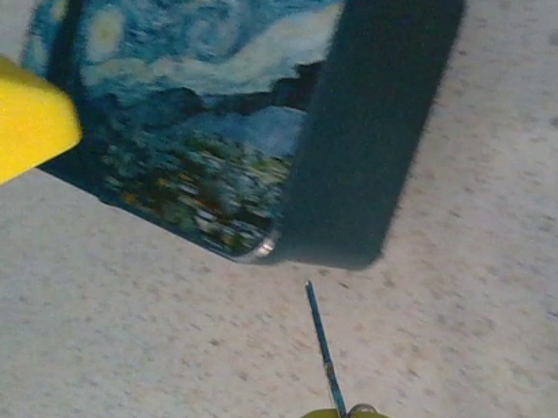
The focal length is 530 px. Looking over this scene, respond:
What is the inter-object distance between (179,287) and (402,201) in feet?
0.430

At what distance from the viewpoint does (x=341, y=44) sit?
15.5cm

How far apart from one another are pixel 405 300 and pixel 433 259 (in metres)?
0.020

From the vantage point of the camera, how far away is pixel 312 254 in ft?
0.577

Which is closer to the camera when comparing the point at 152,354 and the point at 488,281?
the point at 488,281

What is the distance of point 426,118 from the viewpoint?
0.210 m

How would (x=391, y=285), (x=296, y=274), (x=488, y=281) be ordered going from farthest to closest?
(x=296, y=274), (x=391, y=285), (x=488, y=281)

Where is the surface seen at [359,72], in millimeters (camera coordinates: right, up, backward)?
(25, 42, -165)

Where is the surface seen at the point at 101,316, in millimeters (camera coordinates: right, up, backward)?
(-103, -63, -320)

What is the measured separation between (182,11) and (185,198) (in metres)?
0.068

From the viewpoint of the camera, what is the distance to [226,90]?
0.177 m

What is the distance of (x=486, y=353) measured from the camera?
183 mm

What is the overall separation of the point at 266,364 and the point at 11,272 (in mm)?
232

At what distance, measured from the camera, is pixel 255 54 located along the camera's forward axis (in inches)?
6.75

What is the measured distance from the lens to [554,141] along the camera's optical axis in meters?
0.181

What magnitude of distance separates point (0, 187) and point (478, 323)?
14.23 inches

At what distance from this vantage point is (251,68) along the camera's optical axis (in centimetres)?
17.2

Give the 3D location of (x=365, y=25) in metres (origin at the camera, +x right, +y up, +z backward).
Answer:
(0.026, 0.055, -0.160)

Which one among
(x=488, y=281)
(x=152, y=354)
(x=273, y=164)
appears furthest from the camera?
(x=152, y=354)

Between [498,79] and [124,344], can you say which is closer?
[498,79]

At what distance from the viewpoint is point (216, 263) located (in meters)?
0.271

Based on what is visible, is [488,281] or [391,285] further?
[391,285]

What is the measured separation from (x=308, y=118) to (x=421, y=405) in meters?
0.117
